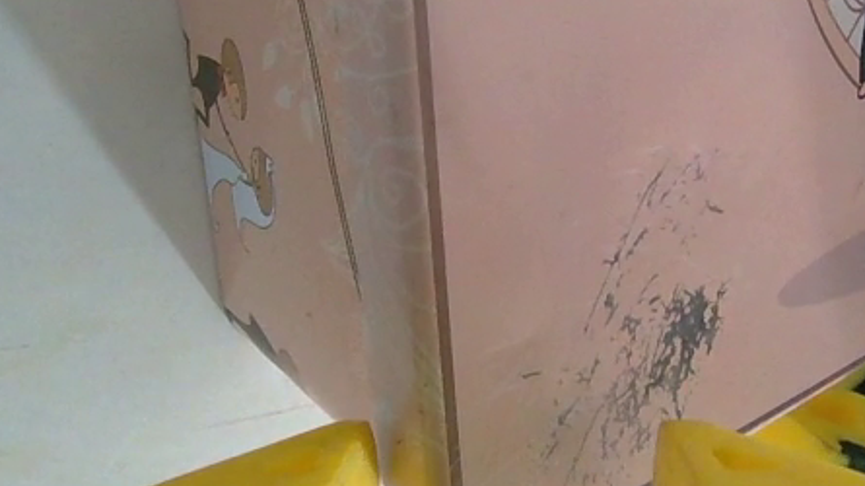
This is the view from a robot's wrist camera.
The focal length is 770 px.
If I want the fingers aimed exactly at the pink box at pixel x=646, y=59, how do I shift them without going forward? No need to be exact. 2 cm to the right, 4 cm up.
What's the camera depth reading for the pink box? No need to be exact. 10 cm.
